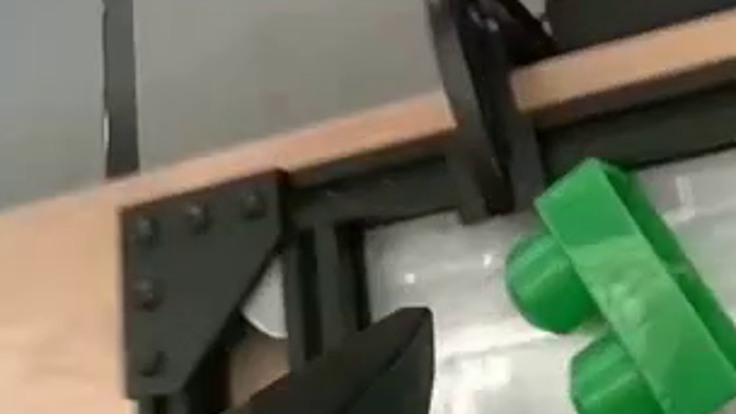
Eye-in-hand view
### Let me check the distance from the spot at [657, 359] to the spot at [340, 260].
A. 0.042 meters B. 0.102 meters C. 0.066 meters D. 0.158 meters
B. 0.102 meters

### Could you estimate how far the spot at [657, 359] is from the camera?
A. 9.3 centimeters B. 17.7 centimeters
B. 17.7 centimeters

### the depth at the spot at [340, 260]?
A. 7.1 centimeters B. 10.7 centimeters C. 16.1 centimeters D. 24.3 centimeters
D. 24.3 centimeters

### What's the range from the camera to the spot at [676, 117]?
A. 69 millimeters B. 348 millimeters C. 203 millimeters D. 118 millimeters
C. 203 millimeters

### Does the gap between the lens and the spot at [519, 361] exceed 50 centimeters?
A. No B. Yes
A. No

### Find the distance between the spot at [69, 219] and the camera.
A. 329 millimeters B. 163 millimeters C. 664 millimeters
A. 329 millimeters

